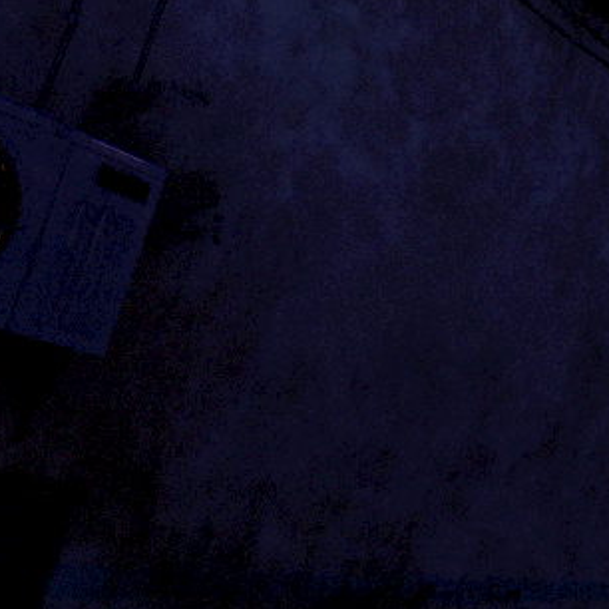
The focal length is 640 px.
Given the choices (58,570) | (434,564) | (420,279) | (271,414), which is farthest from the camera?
(434,564)

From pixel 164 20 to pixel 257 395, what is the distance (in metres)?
1.33

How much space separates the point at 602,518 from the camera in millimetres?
3530

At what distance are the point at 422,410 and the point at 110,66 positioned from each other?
6.05 ft

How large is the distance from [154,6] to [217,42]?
23 cm

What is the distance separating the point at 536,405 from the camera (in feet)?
10.3

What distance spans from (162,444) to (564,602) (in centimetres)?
255

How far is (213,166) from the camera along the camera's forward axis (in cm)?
222

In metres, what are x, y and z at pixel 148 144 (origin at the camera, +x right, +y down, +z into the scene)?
(-0.51, -0.53, 2.10)

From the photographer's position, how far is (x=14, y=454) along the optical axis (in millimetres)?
2029

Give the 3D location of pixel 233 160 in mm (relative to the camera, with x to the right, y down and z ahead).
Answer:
(-249, -507, 2250)

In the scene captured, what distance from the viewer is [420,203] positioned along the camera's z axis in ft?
8.72

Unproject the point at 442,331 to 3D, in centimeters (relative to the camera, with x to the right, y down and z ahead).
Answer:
(61, 12, 281)

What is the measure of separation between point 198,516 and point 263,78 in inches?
63.4

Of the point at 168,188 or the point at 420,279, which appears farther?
the point at 420,279

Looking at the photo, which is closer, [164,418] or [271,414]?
[164,418]

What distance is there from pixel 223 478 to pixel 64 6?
1.67 m

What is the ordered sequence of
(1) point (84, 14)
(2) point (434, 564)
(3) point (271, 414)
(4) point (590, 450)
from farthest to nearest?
(4) point (590, 450)
(2) point (434, 564)
(3) point (271, 414)
(1) point (84, 14)

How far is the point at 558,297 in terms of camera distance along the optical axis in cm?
313

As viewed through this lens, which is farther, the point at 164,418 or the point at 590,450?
the point at 590,450

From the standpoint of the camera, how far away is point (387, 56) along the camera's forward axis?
249cm

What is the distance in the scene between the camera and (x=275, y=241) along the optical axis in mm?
2366

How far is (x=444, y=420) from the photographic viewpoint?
2.88m
